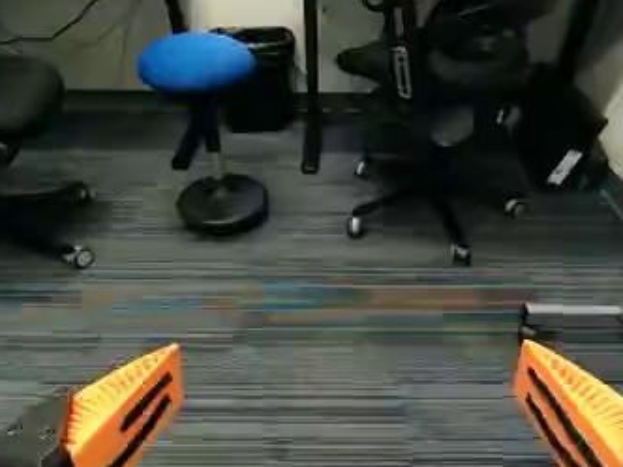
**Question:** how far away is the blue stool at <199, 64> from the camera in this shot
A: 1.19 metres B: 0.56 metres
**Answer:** A

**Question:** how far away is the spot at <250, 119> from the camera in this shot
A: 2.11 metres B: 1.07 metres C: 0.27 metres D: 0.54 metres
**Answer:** A

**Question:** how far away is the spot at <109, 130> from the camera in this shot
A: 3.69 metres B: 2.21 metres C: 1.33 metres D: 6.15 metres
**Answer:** B

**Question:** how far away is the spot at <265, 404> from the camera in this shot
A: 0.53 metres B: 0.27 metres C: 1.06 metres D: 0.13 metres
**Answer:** C

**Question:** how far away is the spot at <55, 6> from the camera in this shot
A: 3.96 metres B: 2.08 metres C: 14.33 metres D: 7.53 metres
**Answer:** B

